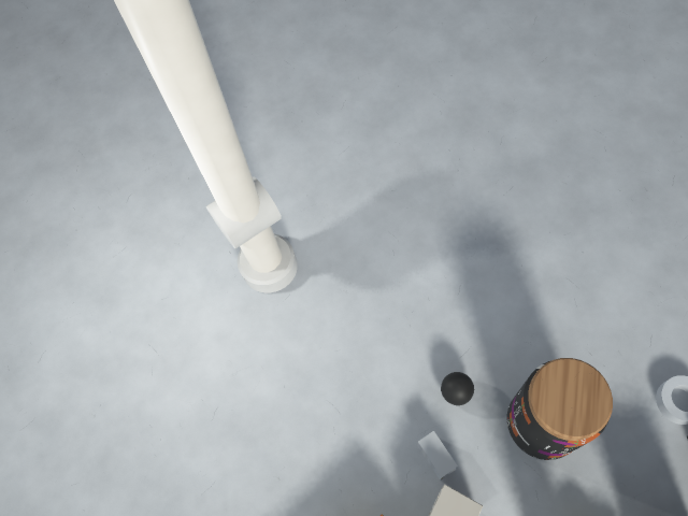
From the camera's viewpoint, the farther of the block at pixel <436, 455> and the spot at <208, 79> is the block at pixel <436, 455>.
The nearer to the camera, of the ball at pixel <457, 388> and the jar at pixel <559, 409>, is the jar.
A straight line from the ball at pixel <457, 388> to the jar at pixel <559, 409> would be 0.14 m long.
The estimated depth of the spot at <502, 417> from the camera is 0.74 m.
The spot at <543, 468> has a depth from the camera of 0.72 m.
